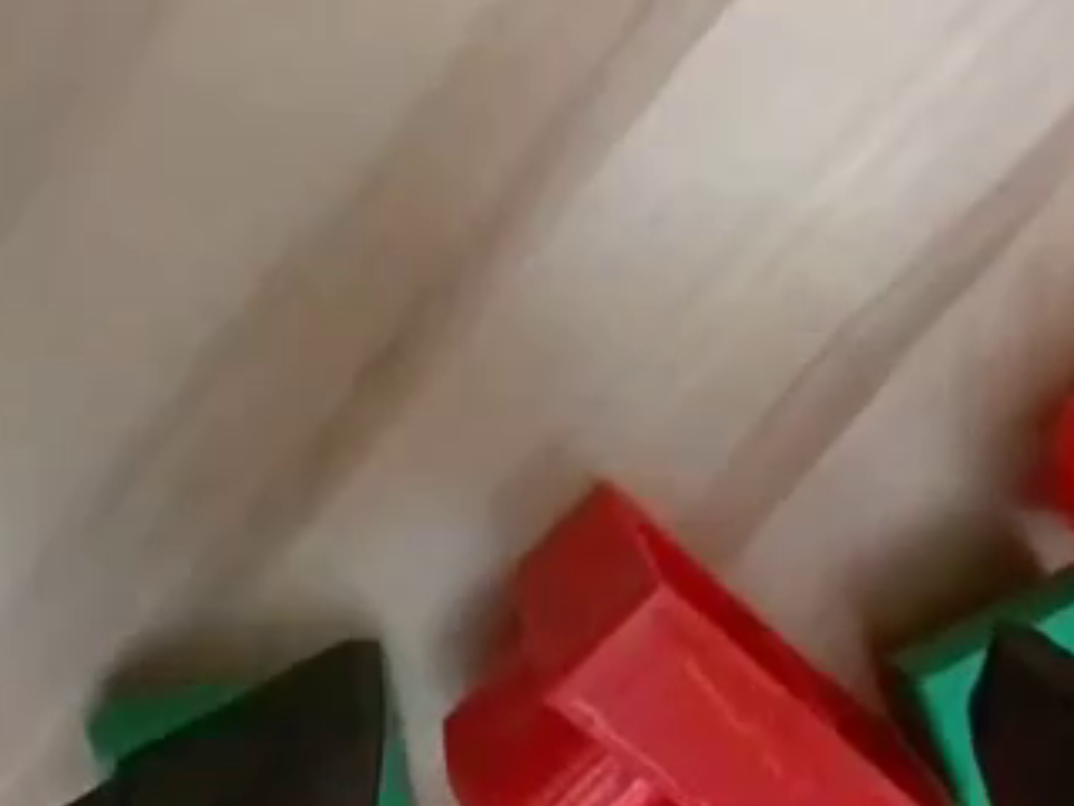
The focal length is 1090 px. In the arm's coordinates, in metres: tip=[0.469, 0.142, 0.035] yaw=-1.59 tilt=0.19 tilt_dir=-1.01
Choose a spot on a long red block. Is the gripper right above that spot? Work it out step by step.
Long red block: at (709, 733)
Where the gripper would land: (661, 651)
Error right in the picture: about 0.006 m
Error up in the picture: about -0.010 m
Picture right, in the arm's axes = (cos(yaw), sin(yaw)) = (cos(-1.59), sin(-1.59)) = (-0.019, -1.000)
Picture up, in the arm's axes = (-sin(yaw), cos(yaw)) = (1.000, -0.019)
Move = error right * picture right + error up * picture up = 0.006 * (-0.019, -1.000) + (-0.010) * (1.000, -0.019) = (-0.010, -0.006) m
Goal = tip + move = (0.469, 0.142) + (-0.010, -0.006) = (0.459, 0.136) m
Length of the move = sqrt((-0.010)^2 + (-0.006)^2) = 0.012 m
Lined up (within 0.02 m)? 0.012 < 0.02, so yes
